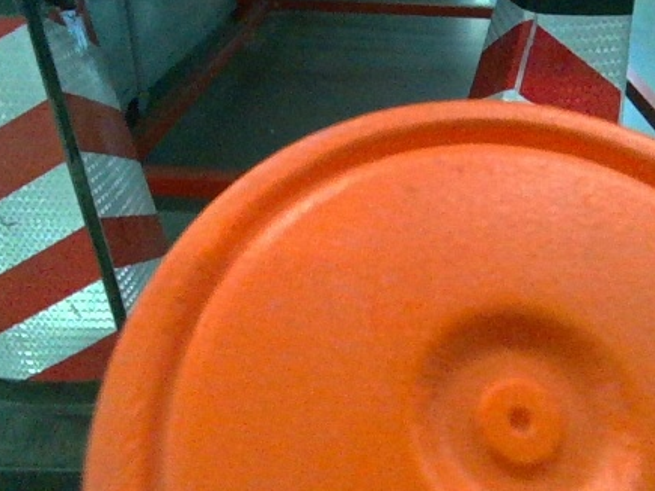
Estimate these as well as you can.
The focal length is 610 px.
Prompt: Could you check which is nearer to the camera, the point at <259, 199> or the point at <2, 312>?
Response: The point at <259, 199>

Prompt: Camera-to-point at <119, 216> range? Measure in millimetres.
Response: About 674 mm

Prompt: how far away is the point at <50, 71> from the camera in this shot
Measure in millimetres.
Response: About 561 mm

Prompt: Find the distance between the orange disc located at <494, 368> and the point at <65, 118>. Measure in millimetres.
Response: About 594 mm

